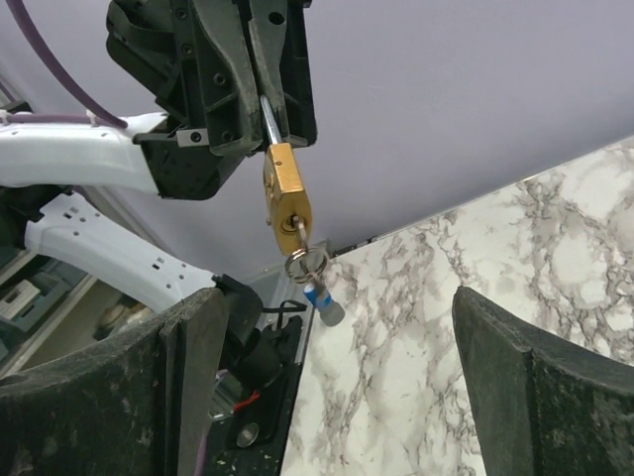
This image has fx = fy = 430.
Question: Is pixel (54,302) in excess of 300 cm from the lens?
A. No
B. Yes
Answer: A.

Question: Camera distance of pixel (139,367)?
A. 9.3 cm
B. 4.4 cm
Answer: A.

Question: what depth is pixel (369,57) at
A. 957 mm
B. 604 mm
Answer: B.

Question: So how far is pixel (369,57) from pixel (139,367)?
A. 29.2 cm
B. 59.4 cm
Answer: B.

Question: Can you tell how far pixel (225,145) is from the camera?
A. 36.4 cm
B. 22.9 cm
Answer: B.

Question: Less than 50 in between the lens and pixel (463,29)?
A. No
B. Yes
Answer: B.

